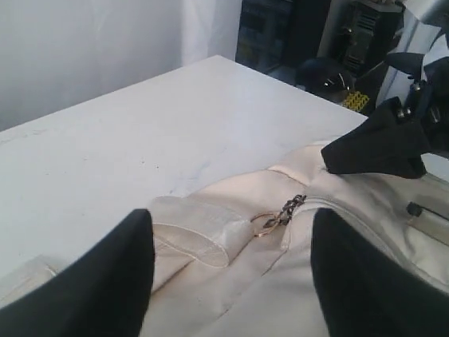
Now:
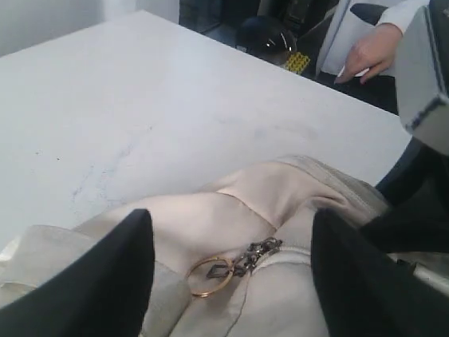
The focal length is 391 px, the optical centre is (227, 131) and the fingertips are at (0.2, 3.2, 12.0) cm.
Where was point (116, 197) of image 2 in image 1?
[200, 187]
